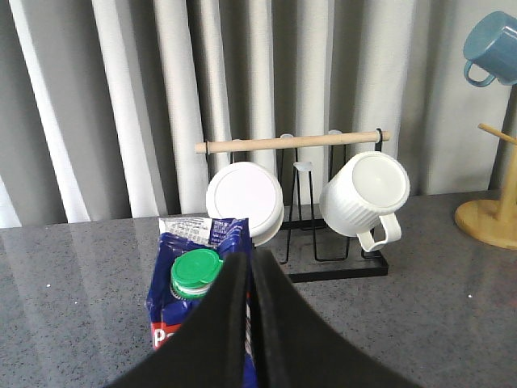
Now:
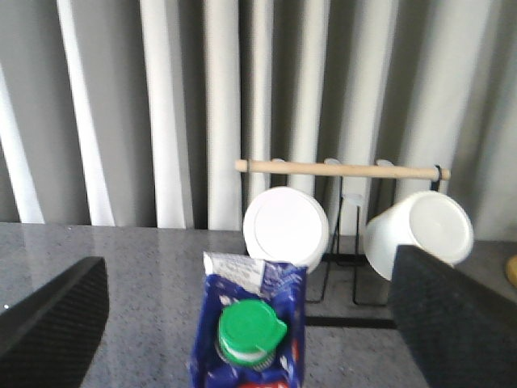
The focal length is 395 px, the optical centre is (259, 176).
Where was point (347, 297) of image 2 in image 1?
[311, 257]
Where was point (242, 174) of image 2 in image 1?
[207, 158]
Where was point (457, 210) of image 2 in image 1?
[394, 165]
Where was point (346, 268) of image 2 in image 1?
[310, 232]
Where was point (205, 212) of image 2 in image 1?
[178, 200]
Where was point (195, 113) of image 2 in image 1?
[155, 105]
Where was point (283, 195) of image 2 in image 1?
[239, 168]
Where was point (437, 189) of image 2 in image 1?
[380, 149]
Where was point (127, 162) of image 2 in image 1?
[95, 158]
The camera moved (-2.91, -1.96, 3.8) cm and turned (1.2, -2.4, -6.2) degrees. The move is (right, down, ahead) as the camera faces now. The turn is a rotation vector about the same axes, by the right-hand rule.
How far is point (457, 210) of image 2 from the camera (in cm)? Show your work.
Match in image 1: (394, 165)
Lens distortion: small
Corrected for the turn = (394, 165) rotated by (-1.2, 2.4, 6.2) degrees = (413, 189)
Shift in x = 413 - 457 = -44 px
Pixels from centre = 413 - 259 = 154 px
Depth = (focal length × move right - pixels from centre × move ahead) / shift = (395 × (-2.91) - 154 × 3.8) / (-44) = (-1149.45 - 585.2) / (-44) = -1734.65 / (-44) = 39.4 cm
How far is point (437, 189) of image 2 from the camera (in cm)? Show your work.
Match in image 1: (380, 149)
Lens distortion: small
Corrected for the turn = (380, 149) rotated by (-1.2, 2.4, 6.2) degrees = (400, 171)
Shift in x = 400 - 437 = -37 px
Pixels from centre = 400 - 259 = 141 px
Depth = (focal length × move right - pixels from centre × move ahead) / shift = (395 × (-2.91) - 141 × 3.8) / (-37) = (-1149.45 - 535.8) / (-37) = -1685.25 / (-37) = 45.5 cm
